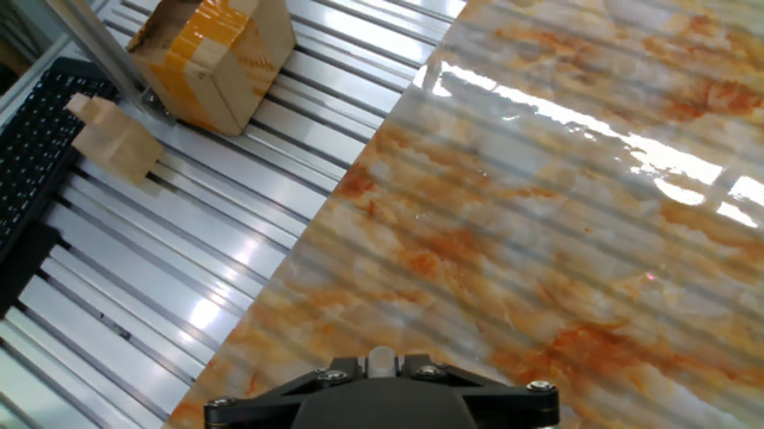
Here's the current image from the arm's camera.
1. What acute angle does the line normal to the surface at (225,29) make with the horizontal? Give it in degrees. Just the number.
70
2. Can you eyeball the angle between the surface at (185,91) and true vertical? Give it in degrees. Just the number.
1
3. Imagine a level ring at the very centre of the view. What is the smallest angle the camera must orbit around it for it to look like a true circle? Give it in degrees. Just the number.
27
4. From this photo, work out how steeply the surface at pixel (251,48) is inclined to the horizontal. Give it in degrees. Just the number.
83
